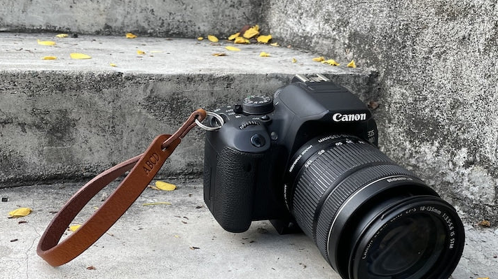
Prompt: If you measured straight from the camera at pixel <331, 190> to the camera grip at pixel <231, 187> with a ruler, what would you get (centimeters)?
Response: Roughly 7.7 cm.

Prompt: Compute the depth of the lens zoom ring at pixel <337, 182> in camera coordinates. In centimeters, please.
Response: Roughly 57.3 cm.

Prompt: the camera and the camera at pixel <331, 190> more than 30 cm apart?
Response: Yes.

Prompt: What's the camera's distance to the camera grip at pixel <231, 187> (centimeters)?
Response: Roughly 61.1 cm.

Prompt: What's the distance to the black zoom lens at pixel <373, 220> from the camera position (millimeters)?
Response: Roughly 545 mm.

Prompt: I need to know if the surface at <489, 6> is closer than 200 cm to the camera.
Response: Yes.

